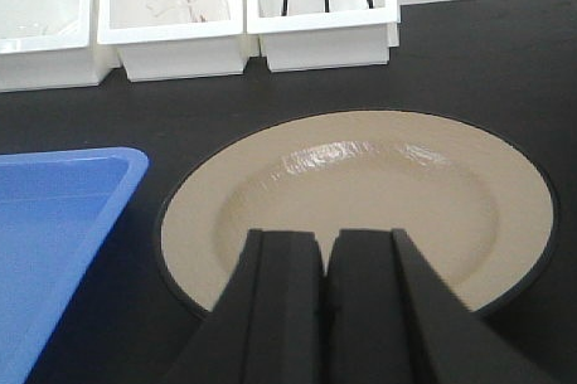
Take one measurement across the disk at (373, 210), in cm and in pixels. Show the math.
Real size ≈ 21.9 cm
Edges: (165, 210), (553, 210)
Size in pixels = 553 - 165 = 388 px
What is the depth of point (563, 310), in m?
0.334
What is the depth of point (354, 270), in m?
0.100
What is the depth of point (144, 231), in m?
0.435
